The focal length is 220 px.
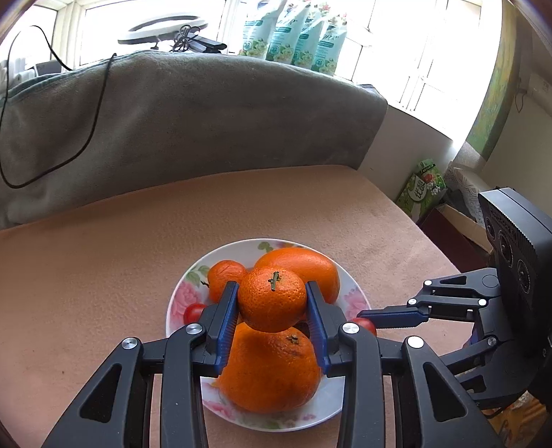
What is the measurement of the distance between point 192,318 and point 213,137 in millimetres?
221

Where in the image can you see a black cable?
(65, 162)

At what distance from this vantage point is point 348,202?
14.54 inches

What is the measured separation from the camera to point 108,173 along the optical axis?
0.201 meters

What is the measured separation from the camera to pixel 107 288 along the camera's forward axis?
167 millimetres

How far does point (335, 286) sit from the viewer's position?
0.562ft

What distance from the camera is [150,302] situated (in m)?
0.174

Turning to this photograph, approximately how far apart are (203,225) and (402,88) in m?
1.970

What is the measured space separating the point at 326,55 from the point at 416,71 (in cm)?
159.4

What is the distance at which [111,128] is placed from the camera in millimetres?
178

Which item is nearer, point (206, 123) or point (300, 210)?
point (206, 123)

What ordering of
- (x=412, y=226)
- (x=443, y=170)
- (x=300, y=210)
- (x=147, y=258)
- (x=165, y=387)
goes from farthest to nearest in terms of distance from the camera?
(x=443, y=170) → (x=412, y=226) → (x=300, y=210) → (x=147, y=258) → (x=165, y=387)

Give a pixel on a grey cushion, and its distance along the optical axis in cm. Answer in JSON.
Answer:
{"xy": [205, 118], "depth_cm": 23.8}

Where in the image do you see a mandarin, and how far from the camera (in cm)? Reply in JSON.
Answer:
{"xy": [272, 299], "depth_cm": 9.7}

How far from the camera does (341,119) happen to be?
14.03 inches

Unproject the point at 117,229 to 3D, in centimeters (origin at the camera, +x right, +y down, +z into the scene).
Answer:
(-19.2, 0.6, 21.8)

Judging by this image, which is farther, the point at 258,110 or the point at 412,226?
the point at 412,226

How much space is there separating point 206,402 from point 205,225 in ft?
0.650

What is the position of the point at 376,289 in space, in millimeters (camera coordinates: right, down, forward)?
(123, 79, 241)

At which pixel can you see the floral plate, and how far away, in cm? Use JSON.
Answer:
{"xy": [180, 297], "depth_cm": 16.2}

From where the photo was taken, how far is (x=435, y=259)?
30.6 cm
